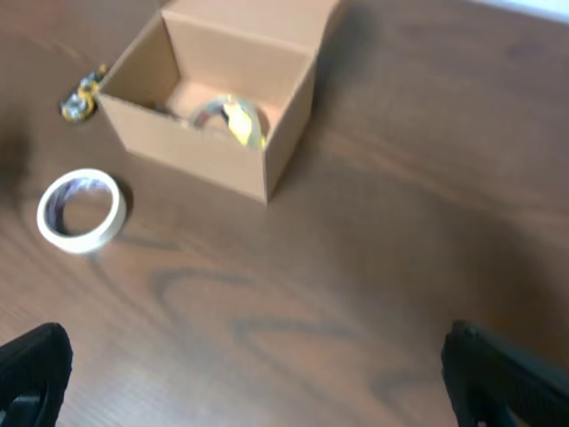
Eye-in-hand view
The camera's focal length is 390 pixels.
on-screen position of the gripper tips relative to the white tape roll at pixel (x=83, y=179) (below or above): below
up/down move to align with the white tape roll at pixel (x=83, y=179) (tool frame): 7.8 cm down
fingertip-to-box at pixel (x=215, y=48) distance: 42.0 cm
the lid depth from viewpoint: 41.7 cm
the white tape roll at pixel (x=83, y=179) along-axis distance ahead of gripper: 34.2 cm
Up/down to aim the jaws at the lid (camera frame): up
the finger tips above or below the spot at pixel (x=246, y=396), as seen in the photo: above
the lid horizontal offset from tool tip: 4.0 cm to the right
